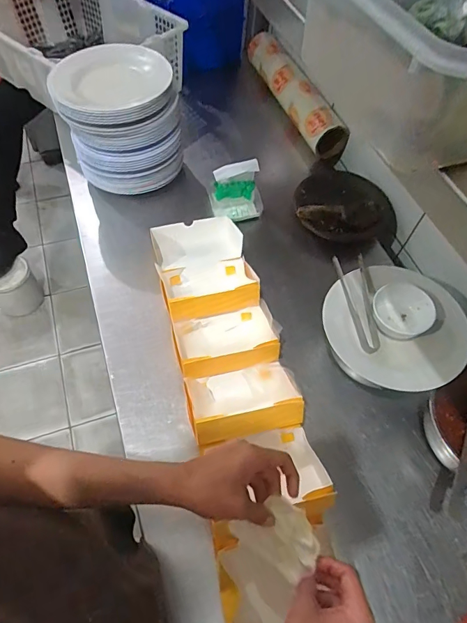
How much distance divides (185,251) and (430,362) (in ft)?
1.58

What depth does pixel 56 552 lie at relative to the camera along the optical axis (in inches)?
12.36

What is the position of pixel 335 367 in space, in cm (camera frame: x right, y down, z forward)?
(18.3, 10.0, 73.0)

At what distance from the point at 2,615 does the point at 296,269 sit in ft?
2.33

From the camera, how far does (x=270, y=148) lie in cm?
108.5

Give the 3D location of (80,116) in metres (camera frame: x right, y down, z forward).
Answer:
(-0.275, -0.350, 0.733)

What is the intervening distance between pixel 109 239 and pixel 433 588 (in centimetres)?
87.1

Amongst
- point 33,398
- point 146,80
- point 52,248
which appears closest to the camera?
point 146,80

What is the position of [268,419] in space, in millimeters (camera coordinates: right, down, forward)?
(50, 153, 576)

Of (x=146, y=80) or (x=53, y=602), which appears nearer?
(x=53, y=602)

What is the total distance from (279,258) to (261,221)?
0.10 meters

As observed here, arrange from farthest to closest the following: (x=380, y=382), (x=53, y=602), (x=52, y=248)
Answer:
(x=52, y=248) → (x=380, y=382) → (x=53, y=602)

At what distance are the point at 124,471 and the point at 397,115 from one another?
398 millimetres

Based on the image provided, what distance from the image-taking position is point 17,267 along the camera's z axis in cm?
157.7

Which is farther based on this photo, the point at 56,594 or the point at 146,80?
the point at 146,80

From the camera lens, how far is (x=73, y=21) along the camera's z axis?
123.9cm

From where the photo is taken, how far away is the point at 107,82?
2.563 ft

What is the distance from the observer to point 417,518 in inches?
23.40

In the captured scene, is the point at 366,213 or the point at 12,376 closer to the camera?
the point at 366,213

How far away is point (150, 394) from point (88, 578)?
0.36 metres

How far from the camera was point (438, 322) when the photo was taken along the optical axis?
0.64 meters

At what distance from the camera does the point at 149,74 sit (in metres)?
0.78

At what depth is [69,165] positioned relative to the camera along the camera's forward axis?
968 millimetres
